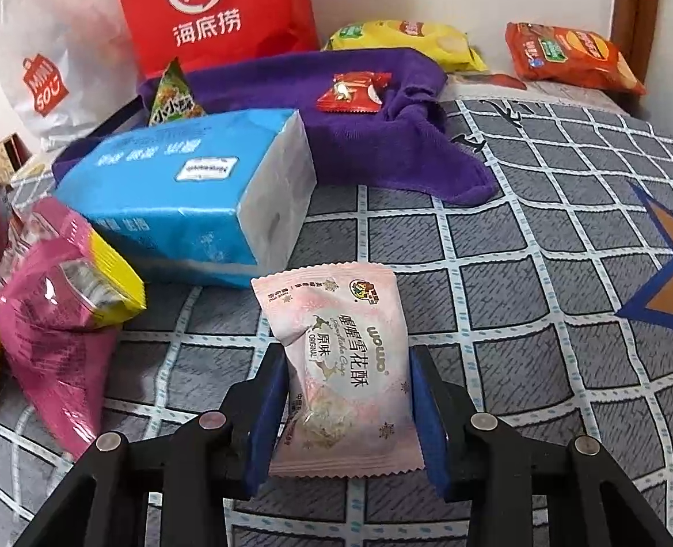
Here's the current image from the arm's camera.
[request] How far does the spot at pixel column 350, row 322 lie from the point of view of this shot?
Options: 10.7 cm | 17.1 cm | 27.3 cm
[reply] 10.7 cm
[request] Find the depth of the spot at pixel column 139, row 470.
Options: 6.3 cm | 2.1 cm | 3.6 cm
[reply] 6.3 cm
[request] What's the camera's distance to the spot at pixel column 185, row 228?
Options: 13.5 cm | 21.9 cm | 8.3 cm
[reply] 13.5 cm
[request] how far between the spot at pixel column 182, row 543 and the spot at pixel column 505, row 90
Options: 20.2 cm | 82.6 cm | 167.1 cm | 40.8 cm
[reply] 40.8 cm
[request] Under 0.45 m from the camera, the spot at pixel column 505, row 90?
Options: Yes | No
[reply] Yes
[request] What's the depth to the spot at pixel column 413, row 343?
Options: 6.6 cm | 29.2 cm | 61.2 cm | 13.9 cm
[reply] 13.9 cm
